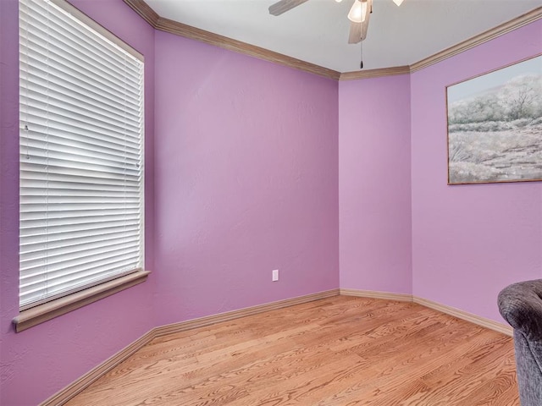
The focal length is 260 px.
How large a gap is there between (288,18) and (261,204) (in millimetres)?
1575

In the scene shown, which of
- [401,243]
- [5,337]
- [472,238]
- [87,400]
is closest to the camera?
[5,337]

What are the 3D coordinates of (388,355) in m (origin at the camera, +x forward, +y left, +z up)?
(1.84, -0.84, -1.09)

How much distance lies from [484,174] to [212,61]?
2.58m

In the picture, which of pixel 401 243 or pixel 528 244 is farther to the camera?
pixel 401 243

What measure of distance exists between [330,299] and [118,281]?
7.06 ft

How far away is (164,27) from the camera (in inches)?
81.8

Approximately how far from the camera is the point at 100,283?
5.42 feet

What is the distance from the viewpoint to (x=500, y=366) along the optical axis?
1.72 m

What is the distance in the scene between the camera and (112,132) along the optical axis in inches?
69.1

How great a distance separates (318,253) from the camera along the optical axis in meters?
2.90

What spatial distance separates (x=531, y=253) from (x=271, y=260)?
211 cm

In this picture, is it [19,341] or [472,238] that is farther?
[472,238]

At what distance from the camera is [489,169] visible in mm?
2219

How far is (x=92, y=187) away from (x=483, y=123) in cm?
308

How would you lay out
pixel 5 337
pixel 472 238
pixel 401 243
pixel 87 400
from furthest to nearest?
1. pixel 401 243
2. pixel 472 238
3. pixel 87 400
4. pixel 5 337

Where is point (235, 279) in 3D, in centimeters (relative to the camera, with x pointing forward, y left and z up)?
(243, 33, -72)

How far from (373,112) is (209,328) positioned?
110 inches

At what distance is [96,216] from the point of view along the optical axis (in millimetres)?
1651

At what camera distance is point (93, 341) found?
158 cm

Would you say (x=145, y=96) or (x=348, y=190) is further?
(x=348, y=190)

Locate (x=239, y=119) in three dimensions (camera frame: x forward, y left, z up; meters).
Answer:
(2.42, 0.30, 0.78)

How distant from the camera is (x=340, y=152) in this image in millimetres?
3041
